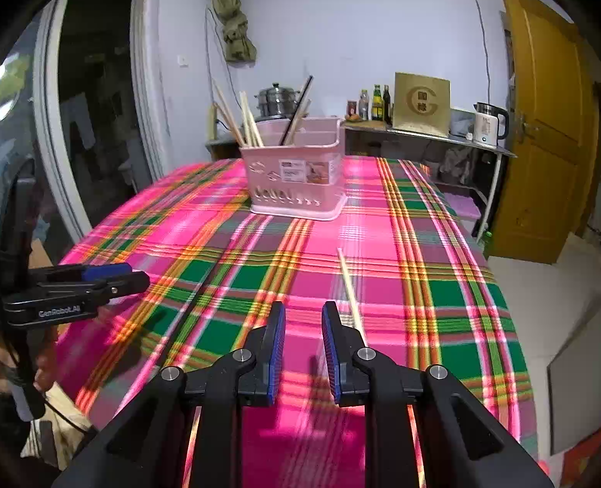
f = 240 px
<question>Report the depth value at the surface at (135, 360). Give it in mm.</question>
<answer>163 mm</answer>
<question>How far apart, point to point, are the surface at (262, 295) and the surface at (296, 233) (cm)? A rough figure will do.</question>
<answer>11 cm</answer>
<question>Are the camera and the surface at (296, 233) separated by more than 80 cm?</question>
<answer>no</answer>
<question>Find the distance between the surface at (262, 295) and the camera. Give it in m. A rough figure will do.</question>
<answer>0.23 m</answer>
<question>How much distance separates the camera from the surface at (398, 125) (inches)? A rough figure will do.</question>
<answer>40 in</answer>
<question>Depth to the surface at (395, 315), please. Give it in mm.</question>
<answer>193 mm</answer>
